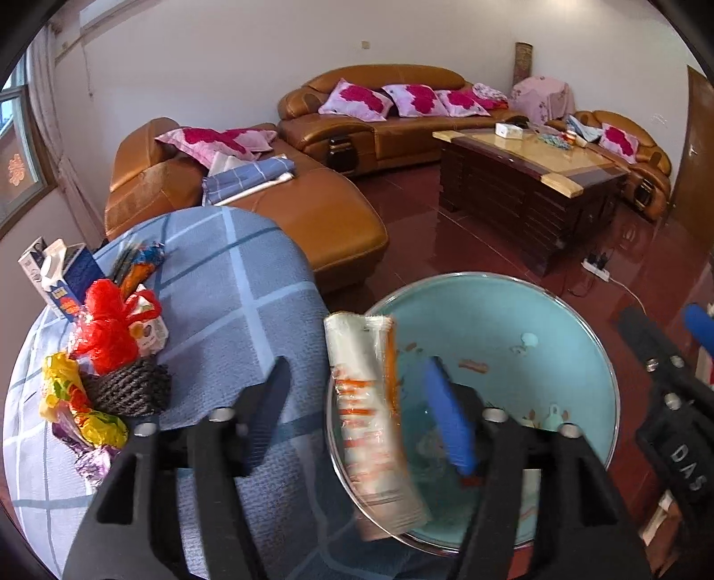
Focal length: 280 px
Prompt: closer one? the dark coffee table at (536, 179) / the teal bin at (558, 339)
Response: teal bin

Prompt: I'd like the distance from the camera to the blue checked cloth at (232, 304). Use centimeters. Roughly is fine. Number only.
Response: 21

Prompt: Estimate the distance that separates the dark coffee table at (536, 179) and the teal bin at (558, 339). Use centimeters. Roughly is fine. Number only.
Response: 92

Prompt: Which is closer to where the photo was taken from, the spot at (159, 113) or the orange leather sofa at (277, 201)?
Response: orange leather sofa at (277, 201)

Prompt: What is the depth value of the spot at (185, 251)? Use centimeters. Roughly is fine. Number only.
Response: 29

